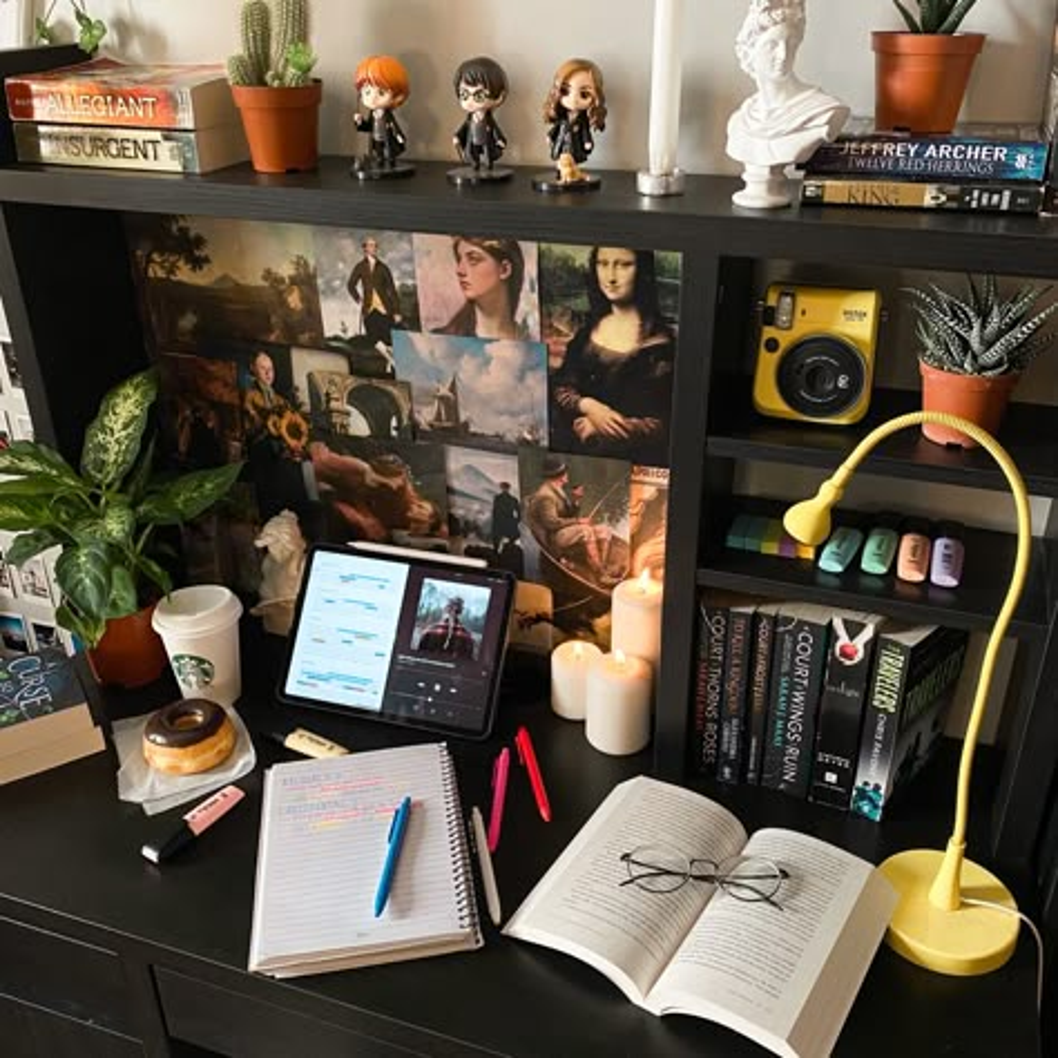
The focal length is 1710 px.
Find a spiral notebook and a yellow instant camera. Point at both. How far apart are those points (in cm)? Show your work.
Spiral notebook: pixel (351, 860), depth: about 134.5 cm
Yellow instant camera: pixel (815, 353), depth: about 131.2 cm
Difference across the image: about 53.5 cm
Depth difference = 134.5 - 131.2 = 3.3 cm
Total distance = sqrt(difference across the image^2 + depth difference^2) = sqrt(53.5^2 + 3.3^2) = 53.6 cm
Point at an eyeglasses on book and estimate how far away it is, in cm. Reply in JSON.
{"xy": [708, 871], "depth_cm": 132.8}
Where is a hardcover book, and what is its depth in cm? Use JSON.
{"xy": [936, 155], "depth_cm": 121.0}
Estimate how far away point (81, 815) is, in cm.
143.0
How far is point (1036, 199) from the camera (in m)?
1.19
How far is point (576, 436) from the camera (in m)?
1.51
